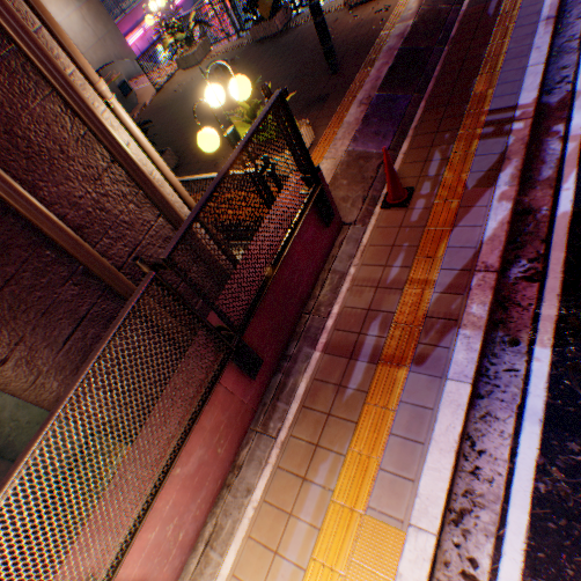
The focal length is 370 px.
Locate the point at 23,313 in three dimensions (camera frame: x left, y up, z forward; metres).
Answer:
(2.58, -0.23, 3.53)

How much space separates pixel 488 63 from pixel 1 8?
6.92 metres

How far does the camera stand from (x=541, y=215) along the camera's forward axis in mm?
4619

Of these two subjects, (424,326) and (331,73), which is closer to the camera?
(424,326)

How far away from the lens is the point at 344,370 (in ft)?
13.6

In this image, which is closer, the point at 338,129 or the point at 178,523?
the point at 178,523

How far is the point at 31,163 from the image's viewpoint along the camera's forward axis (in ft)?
11.6

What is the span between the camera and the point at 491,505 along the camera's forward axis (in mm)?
3028

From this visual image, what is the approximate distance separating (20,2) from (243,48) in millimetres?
11114

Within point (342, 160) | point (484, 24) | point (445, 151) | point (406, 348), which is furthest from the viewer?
point (484, 24)

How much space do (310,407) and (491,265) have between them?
258 centimetres

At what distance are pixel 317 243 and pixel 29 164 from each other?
3.25m

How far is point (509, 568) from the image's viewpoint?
2.74 meters

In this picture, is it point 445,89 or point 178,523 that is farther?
point 445,89

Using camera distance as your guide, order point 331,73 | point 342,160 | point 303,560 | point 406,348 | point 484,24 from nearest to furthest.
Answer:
point 303,560 < point 406,348 < point 342,160 < point 484,24 < point 331,73

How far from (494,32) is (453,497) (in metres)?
7.98

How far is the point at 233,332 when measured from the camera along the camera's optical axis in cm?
382

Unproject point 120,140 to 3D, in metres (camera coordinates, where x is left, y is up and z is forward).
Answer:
(1.75, 1.53, 3.92)

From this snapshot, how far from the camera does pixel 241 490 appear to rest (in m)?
3.74

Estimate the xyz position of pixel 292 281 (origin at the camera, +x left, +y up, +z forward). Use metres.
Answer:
(-0.02, 0.09, 4.62)

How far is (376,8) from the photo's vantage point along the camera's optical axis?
10005mm

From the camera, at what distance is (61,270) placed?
380cm

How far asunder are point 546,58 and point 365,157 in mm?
3323
